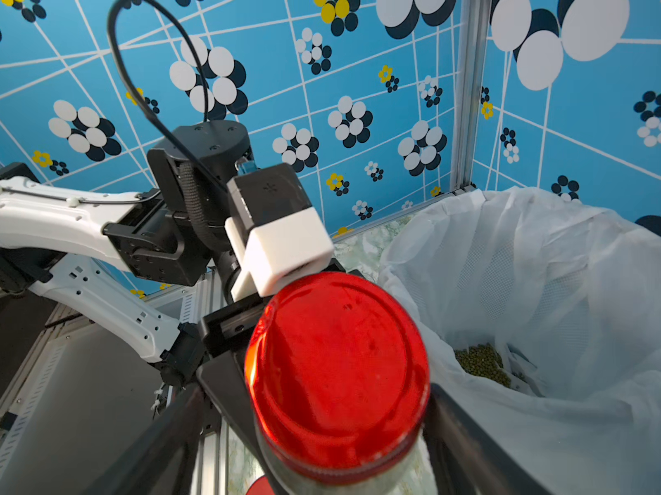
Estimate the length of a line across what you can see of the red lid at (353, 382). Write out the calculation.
Physical size ≈ 5.3 cm
Endpoints: (245, 384), (429, 381)
Size in pixels = sqrt((429 - 245)^2 + (384 - 381)^2) = 184 px
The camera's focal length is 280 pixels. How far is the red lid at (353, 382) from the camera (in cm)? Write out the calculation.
Distance = focal length * physical size / size in pixels = 280 * 5.3 / 184 = 8.1 cm
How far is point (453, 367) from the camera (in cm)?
21.2
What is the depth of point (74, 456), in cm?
51.5
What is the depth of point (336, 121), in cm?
62.7
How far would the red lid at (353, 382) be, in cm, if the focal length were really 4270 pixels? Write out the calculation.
Distance = focal length * physical size / size in pixels = 4270 * 5.3 / 184 = 123.0 cm
